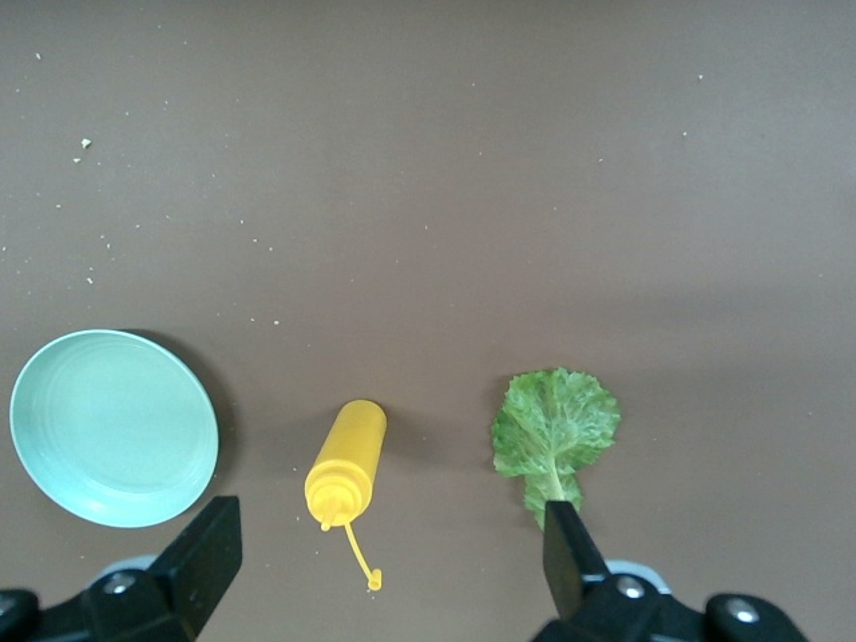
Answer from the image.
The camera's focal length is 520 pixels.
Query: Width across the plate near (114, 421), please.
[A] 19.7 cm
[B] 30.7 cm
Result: [A] 19.7 cm
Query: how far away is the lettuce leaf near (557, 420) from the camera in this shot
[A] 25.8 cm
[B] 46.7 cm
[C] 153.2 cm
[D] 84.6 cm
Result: [B] 46.7 cm
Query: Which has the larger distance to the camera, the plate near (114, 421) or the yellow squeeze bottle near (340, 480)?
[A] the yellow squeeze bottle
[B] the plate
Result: [B] the plate
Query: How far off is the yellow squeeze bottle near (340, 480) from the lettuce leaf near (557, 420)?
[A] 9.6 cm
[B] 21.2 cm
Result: [B] 21.2 cm
